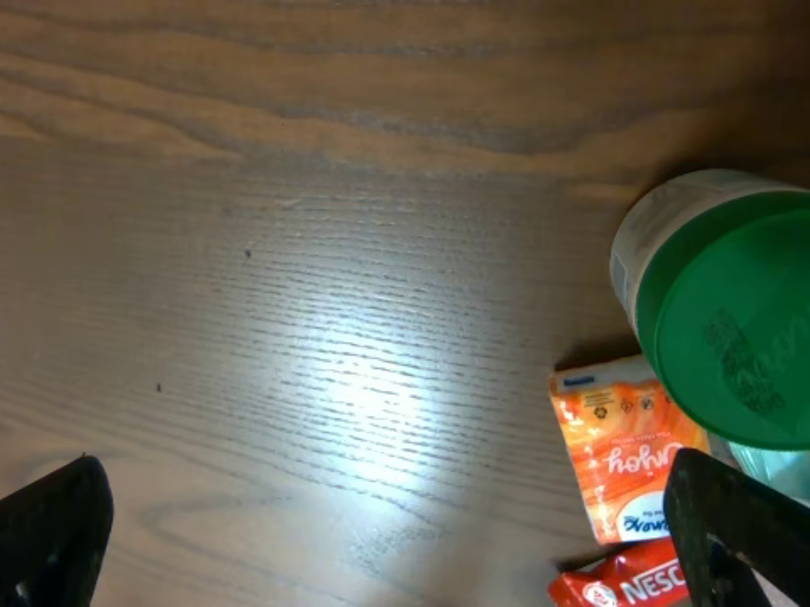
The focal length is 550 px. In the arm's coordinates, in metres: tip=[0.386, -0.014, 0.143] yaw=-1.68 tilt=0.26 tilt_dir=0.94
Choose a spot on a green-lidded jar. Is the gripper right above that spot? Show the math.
Green-lidded jar: pixel (766, 279)
Where the gripper would land: (459, 279)
Offset right in the image ≈ 0.081 m
Offset up in the image ≈ 0.028 m
Image right, in the arm's axes = (cos(yaw), sin(yaw)) = (cos(-1.68), sin(-1.68)) = (-0.109, -0.994)
Image up, in the arm's axes = (-sin(yaw), cos(yaw)) = (0.994, -0.109)
Move = offset right × image right + offset up × image up = 0.081 × (-0.109, -0.994) + 0.028 × (0.994, -0.109) = (0.019, -0.084) m
New position = tip + move = (0.386, -0.014) + (0.019, -0.084) = (0.405, -0.098) m
Length of the move = √(0.019² + (-0.084)²) = 0.086 m
Lined up (within 0.02 m)? 0.086 ≥ 0.02, so no
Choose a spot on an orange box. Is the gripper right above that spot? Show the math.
Orange box: pixel (625, 424)
Where the gripper would land: (459, 279)
Offset right in the image ≈ 0.068 m
Offset up in the image ≈ -0.045 m
Image right, in the arm's axes = (cos(yaw), sin(yaw)) = (cos(-1.68), sin(-1.68)) = (-0.109, -0.994)
Image up, in the arm's axes = (-sin(yaw), cos(yaw)) = (0.994, -0.109)
Move = offset right × image right + offset up × image up = 0.068 × (-0.109, -0.994) + (-0.045) × (0.994, -0.109) = (-0.052, -0.063) m
New position = tip + move = (0.386, -0.014) + (-0.052, -0.063) = (0.334, -0.077) m
Length of the move = √((-0.052)² + (-0.063)²) = 0.082 m
Lined up (within 0.02 m)? 0.082 ≥ 0.02, so no
